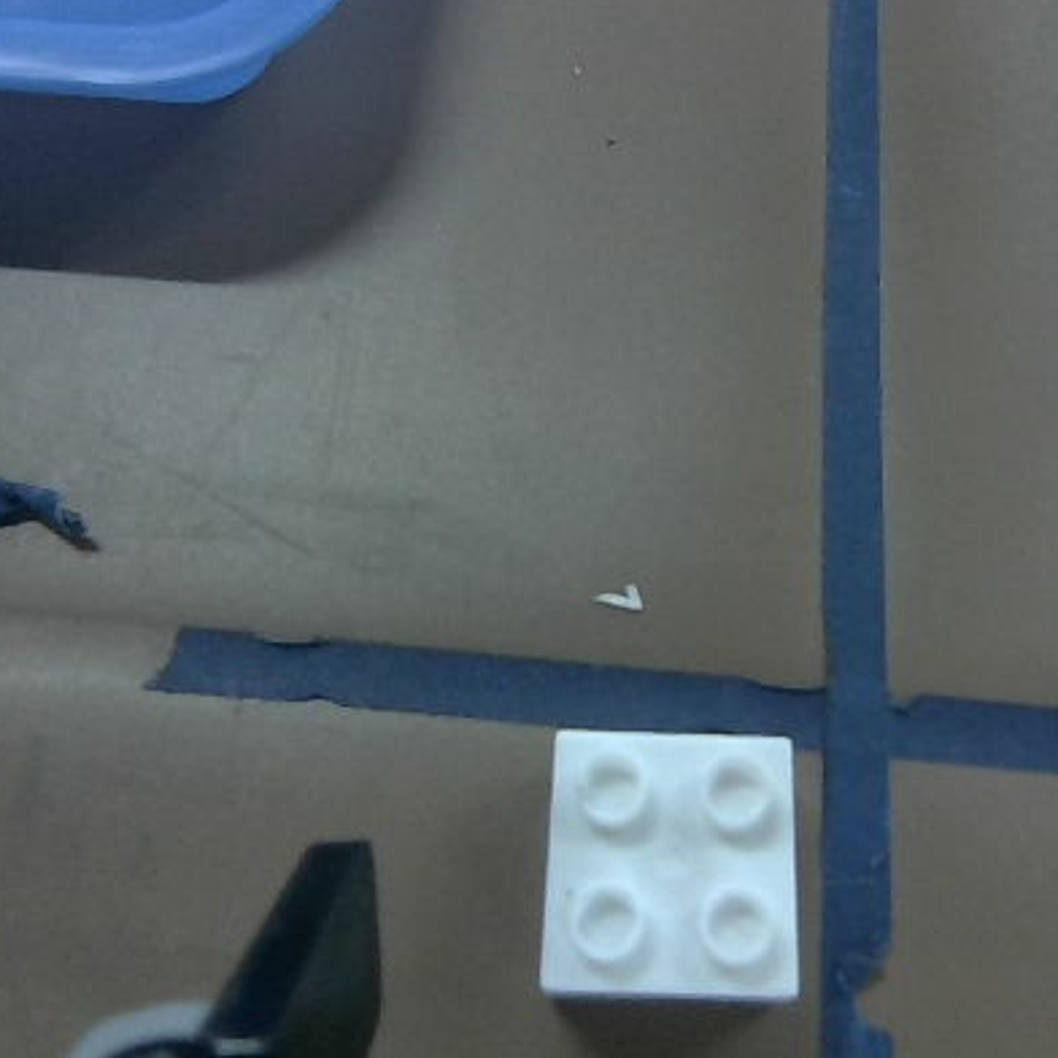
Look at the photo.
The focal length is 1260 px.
need width of the small white block @ x=673, y=827
Give it in cm.
=> 3.1 cm
